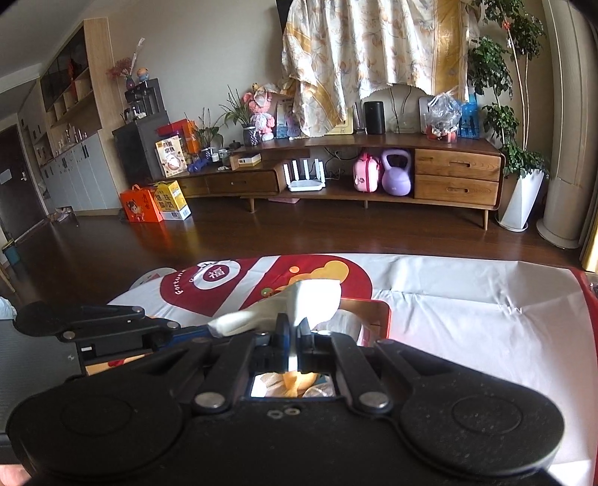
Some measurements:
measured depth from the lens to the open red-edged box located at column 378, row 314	36 cm.
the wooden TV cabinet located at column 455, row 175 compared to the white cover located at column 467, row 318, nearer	The white cover.
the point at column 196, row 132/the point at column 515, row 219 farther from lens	The point at column 196, row 132.
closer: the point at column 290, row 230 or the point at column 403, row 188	The point at column 403, row 188.
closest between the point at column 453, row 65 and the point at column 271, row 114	The point at column 453, row 65.
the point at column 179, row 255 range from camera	167 cm.
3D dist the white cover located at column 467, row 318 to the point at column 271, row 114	182 cm.
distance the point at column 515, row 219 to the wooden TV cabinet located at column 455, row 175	49 cm.
